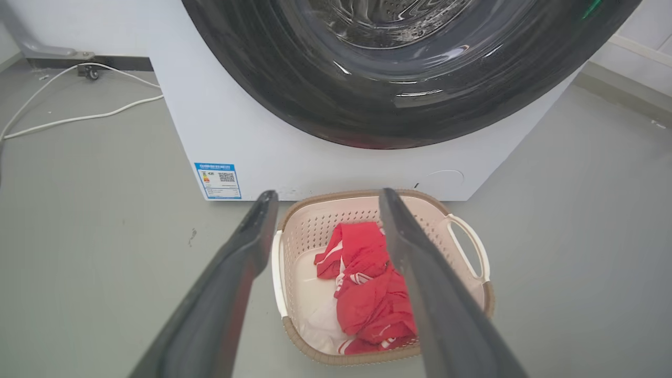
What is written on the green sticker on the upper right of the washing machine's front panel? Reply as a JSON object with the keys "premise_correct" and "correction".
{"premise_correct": false, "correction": "The sticker is blue and white, and it is at the lower left of the machine's front panel; its small text is not readable."}

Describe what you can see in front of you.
A laundry basket holding some red and white fabric sits on a grey floor, between your two gripper fingers. Behind it is a white front-loading washing machine with a large dark round door. A white cable runs along the floor on the left.

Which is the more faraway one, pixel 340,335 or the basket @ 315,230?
The basket @ 315,230.

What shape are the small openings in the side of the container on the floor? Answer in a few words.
Small and roundish

